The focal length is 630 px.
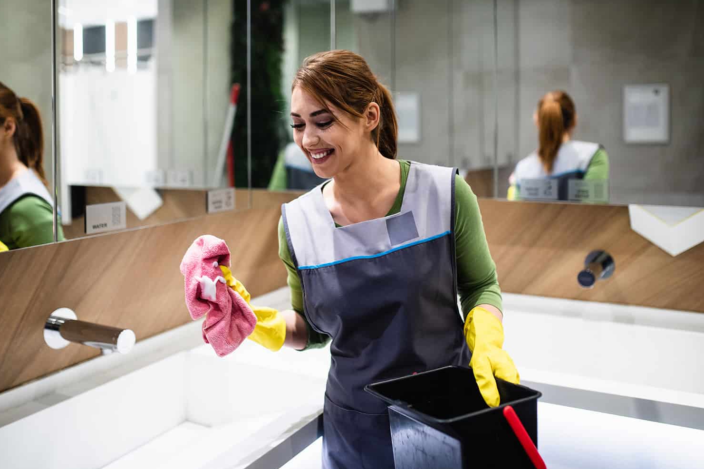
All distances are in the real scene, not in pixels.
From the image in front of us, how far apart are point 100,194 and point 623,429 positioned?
113 cm

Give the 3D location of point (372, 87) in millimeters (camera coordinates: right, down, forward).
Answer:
(35, -245, 1042)

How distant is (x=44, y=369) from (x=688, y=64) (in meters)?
1.53

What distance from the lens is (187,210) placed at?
1.59m

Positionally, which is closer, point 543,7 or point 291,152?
point 543,7

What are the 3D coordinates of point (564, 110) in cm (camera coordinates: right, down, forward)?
(54, -32, 159)

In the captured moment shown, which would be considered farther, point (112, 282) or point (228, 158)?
point (228, 158)

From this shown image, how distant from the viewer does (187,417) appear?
1.44 m

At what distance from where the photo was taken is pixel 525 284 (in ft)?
5.60

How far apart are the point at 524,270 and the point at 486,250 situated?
2.22 feet

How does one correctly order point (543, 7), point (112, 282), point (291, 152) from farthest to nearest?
point (291, 152), point (543, 7), point (112, 282)

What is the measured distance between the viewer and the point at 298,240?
3.48 feet

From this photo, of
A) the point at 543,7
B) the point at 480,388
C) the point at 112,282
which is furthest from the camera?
the point at 543,7

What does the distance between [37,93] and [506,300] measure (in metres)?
1.23

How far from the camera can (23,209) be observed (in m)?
1.12

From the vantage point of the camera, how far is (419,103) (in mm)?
1863

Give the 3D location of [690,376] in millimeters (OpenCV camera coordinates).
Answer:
(774, 325, 1427)

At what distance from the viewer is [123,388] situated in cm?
127

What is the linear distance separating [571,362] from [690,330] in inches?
11.0

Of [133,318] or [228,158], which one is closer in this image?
[133,318]

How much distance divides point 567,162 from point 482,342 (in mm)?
815

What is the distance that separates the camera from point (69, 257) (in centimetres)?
120

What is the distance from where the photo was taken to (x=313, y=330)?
116cm
